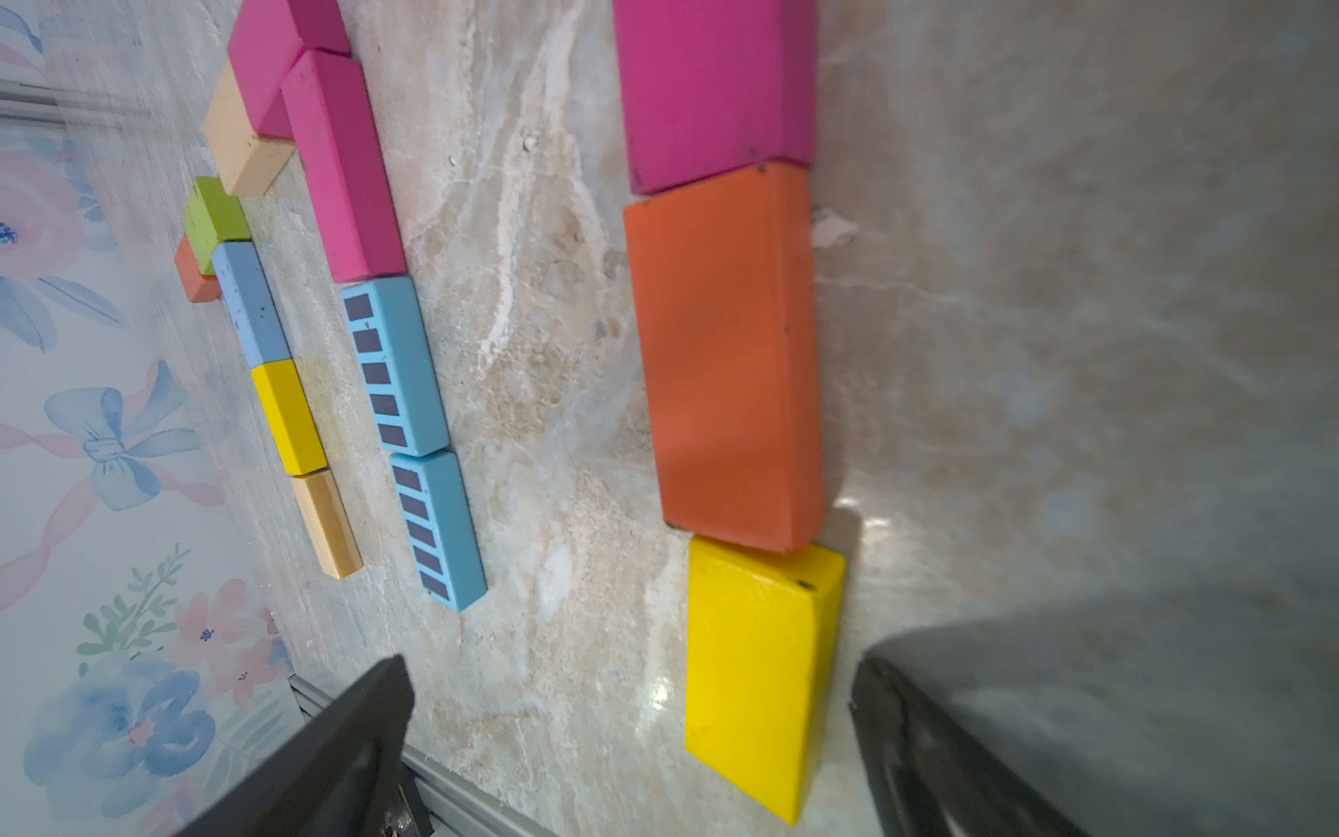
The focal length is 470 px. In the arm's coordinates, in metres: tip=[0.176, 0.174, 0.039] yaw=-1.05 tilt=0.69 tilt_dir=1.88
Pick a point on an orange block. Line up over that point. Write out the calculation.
Orange block: at (718, 236)
Spot straight below the gripper: (690, 634)
Error right in the image: about 0.005 m
Error up in the image: about 0.080 m
Image right, in the arm's axes = (cos(yaw), sin(yaw)) = (cos(-1.05), sin(-1.05)) = (0.498, -0.867)
Image up, in the arm's axes = (-sin(yaw), cos(yaw)) = (0.867, 0.498)
Move = error right * image right + error up * image up = 0.005 * (0.498, -0.867) + 0.080 * (0.867, 0.498) = (0.072, 0.036) m
Target = tip + move = (0.176, 0.174) + (0.072, 0.036) = (0.248, 0.210) m
Distance to move = sqrt(0.072^2 + 0.036^2) = 0.080 m
Lined up to begin with (within 0.02 m)? 0.080 >= 0.02, so no
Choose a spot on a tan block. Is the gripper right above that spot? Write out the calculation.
Tan block: at (318, 492)
Spot straight below the gripper: (690, 634)
Error right in the image: about -0.252 m
Error up in the image: about -0.048 m, ignoring height (the point only appears above the landing spot because of the viewpoint)
Image right, in the arm's axes = (cos(yaw), sin(yaw)) = (cos(-1.05), sin(-1.05)) = (0.498, -0.867)
Image up, in the arm's axes = (-sin(yaw), cos(yaw)) = (0.867, 0.498)
Move = error right * image right + error up * image up = -0.252 * (0.498, -0.867) + (-0.048) * (0.867, 0.498) = (-0.167, 0.195) m
Target = tip + move = (0.176, 0.174) + (-0.167, 0.195) = (0.009, 0.369) m
Distance to move = sqrt((-0.167)^2 + 0.195^2) = 0.257 m
Lined up (within 0.02 m)? 0.257 >= 0.02, so no
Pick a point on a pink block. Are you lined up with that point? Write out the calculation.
Pink block: at (718, 65)
Spot straight below the gripper: (690, 634)
Error right in the image: about 0.004 m
Error up in the image: about 0.103 m
Image right, in the arm's axes = (cos(yaw), sin(yaw)) = (cos(-1.05), sin(-1.05)) = (0.498, -0.867)
Image up, in the arm's axes = (-sin(yaw), cos(yaw)) = (0.867, 0.498)
Move = error right * image right + error up * image up = 0.004 * (0.498, -0.867) + 0.103 * (0.867, 0.498) = (0.091, 0.048) m
Target = tip + move = (0.176, 0.174) + (0.091, 0.048) = (0.267, 0.222) m
Distance to move = sqrt(0.091^2 + 0.048^2) = 0.103 m
Lined up (within 0.02 m)? 0.103 >= 0.02, so no
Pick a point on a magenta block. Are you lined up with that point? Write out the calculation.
Magenta block: at (276, 44)
Spot straight below the gripper: (690, 634)
Error right in the image: about -0.157 m
Error up in the image: about 0.136 m
Image right, in the arm's axes = (cos(yaw), sin(yaw)) = (cos(-1.05), sin(-1.05)) = (0.498, -0.867)
Image up, in the arm's axes = (-sin(yaw), cos(yaw)) = (0.867, 0.498)
Move = error right * image right + error up * image up = -0.157 * (0.498, -0.867) + 0.136 * (0.867, 0.498) = (0.040, 0.204) m
Target = tip + move = (0.176, 0.174) + (0.040, 0.204) = (0.216, 0.378) m
Distance to move = sqrt(0.040^2 + 0.204^2) = 0.208 m
Lined up (within 0.02 m)? 0.208 >= 0.02, so no
